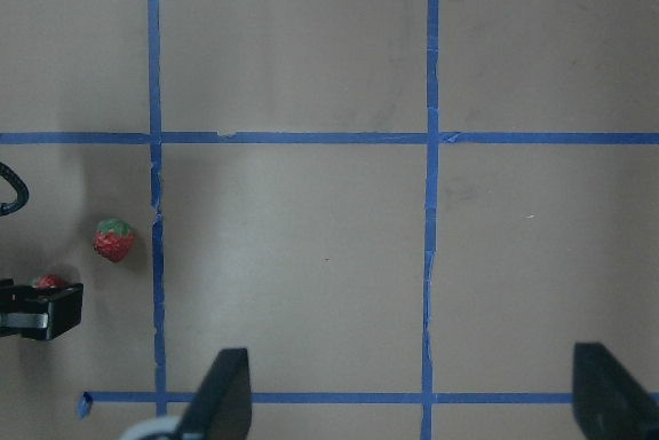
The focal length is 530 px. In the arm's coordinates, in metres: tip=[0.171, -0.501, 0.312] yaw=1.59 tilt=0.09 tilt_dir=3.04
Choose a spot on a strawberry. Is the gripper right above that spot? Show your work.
Strawberry: at (112, 238)
Where the gripper would land: (381, 228)
Error right in the picture ~ -0.225 m
Error up in the picture ~ 0.000 m
Picture right, in the arm's axes = (cos(yaw), sin(yaw)) = (cos(1.59), sin(1.59)) = (-0.019, 1.000)
Picture up, in the arm's axes = (-sin(yaw), cos(yaw)) = (-1.000, -0.019)
Move = error right * picture right + error up * picture up = -0.225 * (-0.019, 1.000) + 0.000 * (-1.000, -0.019) = (0.004, -0.225) m
Goal = tip + move = (0.171, -0.501) + (0.004, -0.225) = (0.175, -0.726) m
Length of the move = sqrt(0.004**2 + (-0.225)**2) = 0.225 m
Lined up (within 0.02 m)? 0.225 >= 0.02, so no
